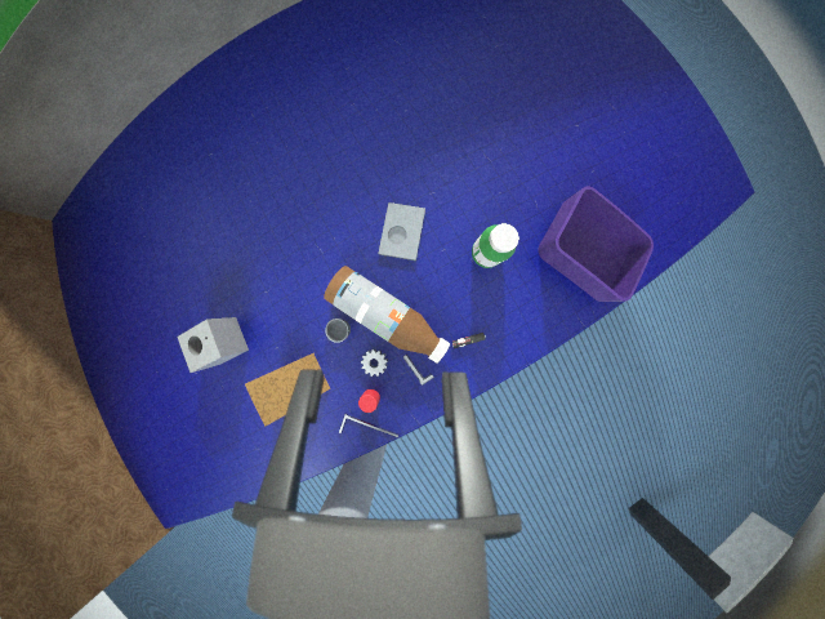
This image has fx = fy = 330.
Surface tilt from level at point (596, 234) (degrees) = 0
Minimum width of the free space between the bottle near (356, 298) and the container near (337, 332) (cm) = 1
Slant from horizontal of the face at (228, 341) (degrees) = 90
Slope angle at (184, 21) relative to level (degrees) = 90
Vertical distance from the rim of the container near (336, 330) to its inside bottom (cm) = 2
